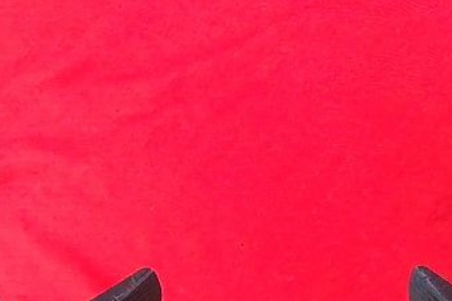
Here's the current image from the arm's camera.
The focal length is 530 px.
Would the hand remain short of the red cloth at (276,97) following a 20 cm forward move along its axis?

No

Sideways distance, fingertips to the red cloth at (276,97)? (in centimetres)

left: 0.7

